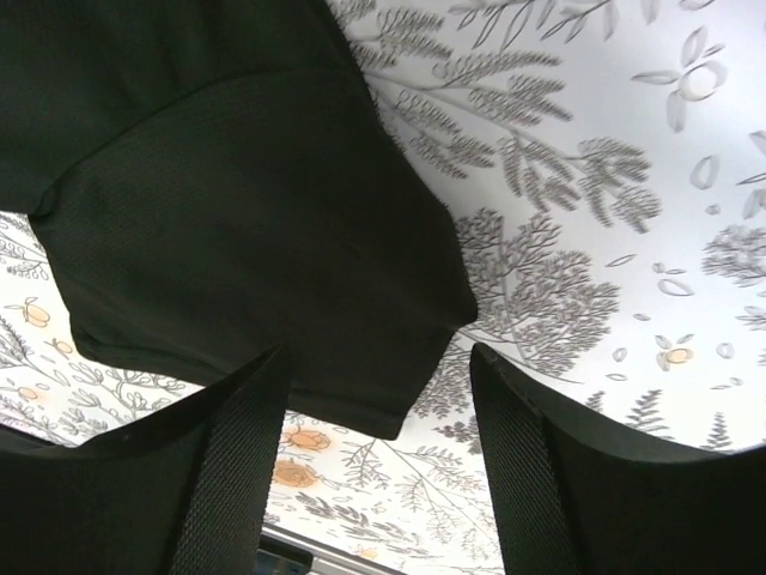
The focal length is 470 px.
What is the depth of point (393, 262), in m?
0.140
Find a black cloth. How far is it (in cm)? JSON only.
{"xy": [204, 168], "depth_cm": 12.3}
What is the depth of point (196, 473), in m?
0.078
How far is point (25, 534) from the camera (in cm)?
4.6
